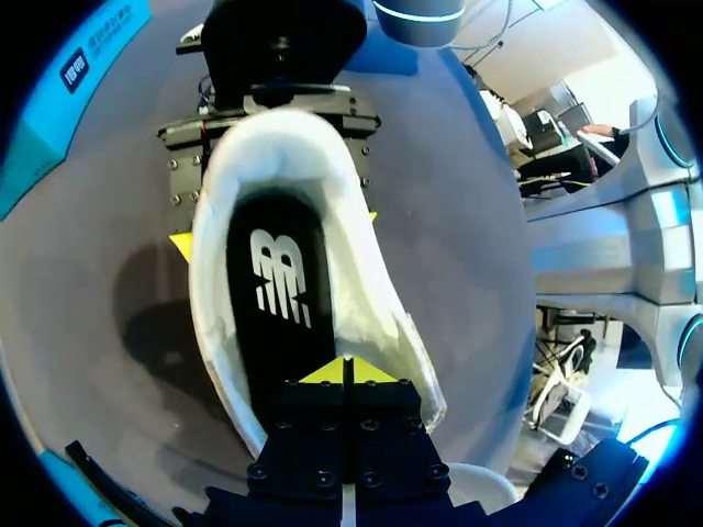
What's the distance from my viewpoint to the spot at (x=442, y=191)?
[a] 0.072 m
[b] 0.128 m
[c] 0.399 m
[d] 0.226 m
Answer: [d]
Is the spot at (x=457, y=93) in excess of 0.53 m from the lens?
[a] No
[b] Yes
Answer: [a]
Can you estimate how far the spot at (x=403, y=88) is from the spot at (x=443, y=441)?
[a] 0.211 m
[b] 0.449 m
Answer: [b]
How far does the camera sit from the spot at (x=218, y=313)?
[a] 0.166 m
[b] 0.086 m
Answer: [b]
